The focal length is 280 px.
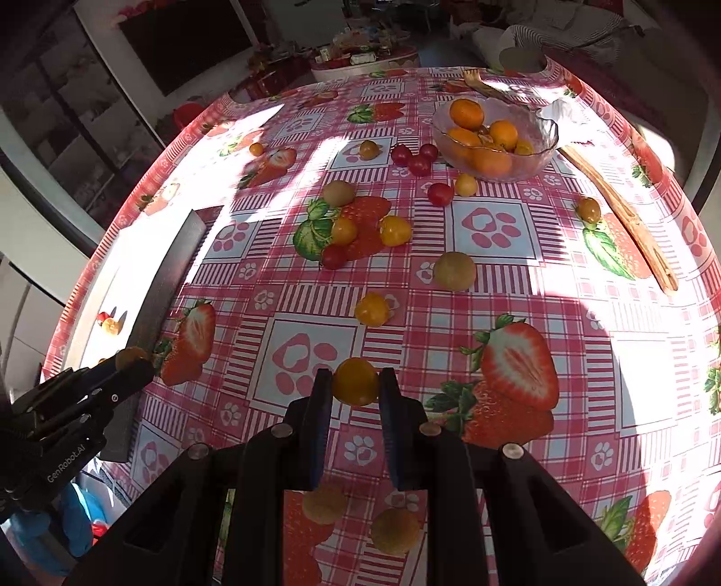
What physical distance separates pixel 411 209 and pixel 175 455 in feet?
0.94

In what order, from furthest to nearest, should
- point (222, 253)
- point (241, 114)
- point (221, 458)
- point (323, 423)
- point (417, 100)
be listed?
point (241, 114) → point (417, 100) → point (222, 253) → point (323, 423) → point (221, 458)

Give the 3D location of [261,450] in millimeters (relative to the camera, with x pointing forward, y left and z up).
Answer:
(65, 25, -38)

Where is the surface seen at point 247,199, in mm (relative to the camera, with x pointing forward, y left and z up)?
(292, 125, 127)

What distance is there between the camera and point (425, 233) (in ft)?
0.67

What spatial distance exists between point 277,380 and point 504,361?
0.15m

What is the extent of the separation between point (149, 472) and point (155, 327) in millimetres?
143

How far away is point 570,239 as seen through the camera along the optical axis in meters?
0.17

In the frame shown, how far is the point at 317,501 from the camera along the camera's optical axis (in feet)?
0.40

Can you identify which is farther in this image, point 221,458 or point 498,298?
point 498,298

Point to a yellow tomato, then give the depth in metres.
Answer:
[354,381], 0.110 metres

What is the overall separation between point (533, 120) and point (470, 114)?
7.3 cm

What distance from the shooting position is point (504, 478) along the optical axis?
0.176ft

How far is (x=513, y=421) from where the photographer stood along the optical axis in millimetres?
129

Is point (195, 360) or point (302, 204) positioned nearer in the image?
point (195, 360)

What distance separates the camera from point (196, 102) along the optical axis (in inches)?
63.15

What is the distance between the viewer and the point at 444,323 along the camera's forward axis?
0.17 metres

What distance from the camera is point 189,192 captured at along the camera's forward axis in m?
0.37
